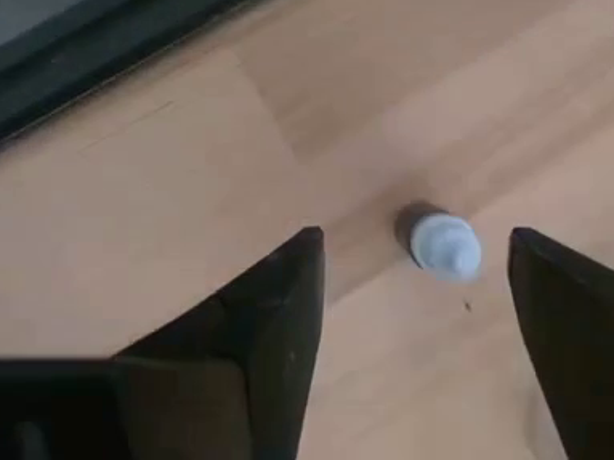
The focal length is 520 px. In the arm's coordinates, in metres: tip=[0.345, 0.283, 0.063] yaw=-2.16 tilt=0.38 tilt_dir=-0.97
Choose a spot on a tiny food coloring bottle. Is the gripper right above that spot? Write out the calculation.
Tiny food coloring bottle: at (443, 244)
Going straight down, the gripper lands at: (365, 227)
Error right in the image ≈ 0.019 m
Error up in the image ≈ -0.003 m
Image right, in the arm's axes = (cos(yaw), sin(yaw)) = (cos(-2.16), sin(-2.16)) = (-0.556, -0.831)
Image up, in the arm's axes = (-sin(yaw), cos(yaw)) = (0.831, -0.556)
Move = error right × image right + error up × image up = 0.019 × (-0.556, -0.831) + (-0.003) × (0.831, -0.556) = (-0.013, -0.014) m
Target = tip + move = (0.345, 0.283) + (-0.013, -0.014) = (0.332, 0.269) m
Distance to move = √((-0.013)² + (-0.014)²) = 0.019 m
Lined up (within 0.02 m)? 0.019 < 0.02, so yes
